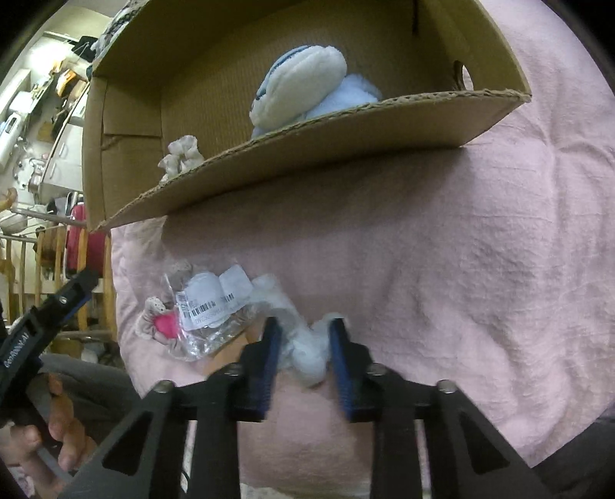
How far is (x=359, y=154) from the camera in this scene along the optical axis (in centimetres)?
11.5

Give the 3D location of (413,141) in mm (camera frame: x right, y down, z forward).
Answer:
(51, -59, 91)

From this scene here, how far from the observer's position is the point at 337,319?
117 millimetres

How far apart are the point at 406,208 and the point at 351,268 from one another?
1.73 inches

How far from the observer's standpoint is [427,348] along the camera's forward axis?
3.92 inches

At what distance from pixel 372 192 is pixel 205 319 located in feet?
0.42

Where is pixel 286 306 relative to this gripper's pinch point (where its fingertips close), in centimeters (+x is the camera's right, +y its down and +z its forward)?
(-1.2, -1.3, 0.8)

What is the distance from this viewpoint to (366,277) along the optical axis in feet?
0.40

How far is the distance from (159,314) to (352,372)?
145 mm

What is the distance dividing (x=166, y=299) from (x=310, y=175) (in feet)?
0.44

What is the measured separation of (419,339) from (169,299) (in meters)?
0.16

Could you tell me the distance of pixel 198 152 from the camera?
0.586 ft

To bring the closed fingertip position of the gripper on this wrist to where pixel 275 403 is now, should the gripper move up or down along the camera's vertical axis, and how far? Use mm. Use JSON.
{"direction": "down", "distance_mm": 51}

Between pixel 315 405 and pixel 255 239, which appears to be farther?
pixel 255 239

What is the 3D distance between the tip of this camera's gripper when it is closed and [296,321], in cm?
0.9

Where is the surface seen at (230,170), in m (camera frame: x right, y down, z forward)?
(-0.033, -0.042, 0.093)

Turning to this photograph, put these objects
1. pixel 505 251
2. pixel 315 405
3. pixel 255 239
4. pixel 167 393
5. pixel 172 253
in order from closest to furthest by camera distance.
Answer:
pixel 167 393 < pixel 505 251 < pixel 315 405 < pixel 255 239 < pixel 172 253

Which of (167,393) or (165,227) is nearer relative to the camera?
(167,393)

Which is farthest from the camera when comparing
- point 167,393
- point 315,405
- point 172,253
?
point 172,253

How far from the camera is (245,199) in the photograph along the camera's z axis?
16.7 cm

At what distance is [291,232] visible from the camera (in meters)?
0.15

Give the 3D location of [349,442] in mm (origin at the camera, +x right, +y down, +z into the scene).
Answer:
(23, 94, 99)

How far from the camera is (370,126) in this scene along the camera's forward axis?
0.07m

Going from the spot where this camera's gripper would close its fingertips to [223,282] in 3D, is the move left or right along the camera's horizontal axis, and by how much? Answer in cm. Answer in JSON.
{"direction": "left", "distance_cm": 5.7}

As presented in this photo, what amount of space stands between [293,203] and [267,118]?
59 millimetres

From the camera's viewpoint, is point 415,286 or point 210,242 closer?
point 415,286

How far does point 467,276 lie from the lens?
0.09 metres
